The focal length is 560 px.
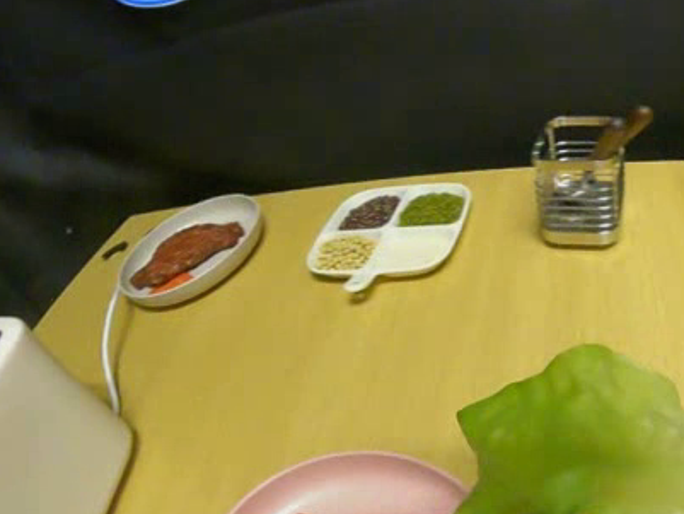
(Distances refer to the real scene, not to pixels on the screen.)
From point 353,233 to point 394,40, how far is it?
0.900 ft

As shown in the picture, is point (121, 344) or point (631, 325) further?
point (121, 344)

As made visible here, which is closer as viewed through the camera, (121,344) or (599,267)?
(599,267)

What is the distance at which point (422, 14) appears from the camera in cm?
60.2

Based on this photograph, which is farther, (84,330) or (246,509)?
(84,330)

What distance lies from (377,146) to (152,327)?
1.250 ft

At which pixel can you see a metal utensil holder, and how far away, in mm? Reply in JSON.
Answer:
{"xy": [579, 180], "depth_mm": 445}

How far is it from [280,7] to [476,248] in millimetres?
429

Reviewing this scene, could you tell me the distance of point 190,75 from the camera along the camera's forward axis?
74.0 centimetres

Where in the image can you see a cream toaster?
[7, 467]

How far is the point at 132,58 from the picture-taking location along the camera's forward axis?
0.744 metres

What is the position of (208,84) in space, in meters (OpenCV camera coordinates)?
(-0.204, -0.269, 0.742)

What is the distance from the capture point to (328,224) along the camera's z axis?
626 millimetres

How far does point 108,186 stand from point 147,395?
54.8cm

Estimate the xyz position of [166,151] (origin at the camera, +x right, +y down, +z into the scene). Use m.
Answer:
(-0.288, -0.187, 0.843)

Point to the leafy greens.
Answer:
(599,451)

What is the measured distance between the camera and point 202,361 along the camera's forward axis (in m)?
0.534

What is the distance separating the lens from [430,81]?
65.4 centimetres

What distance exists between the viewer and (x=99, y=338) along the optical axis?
2.123 ft

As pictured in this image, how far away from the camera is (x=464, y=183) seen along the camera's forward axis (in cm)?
64.1
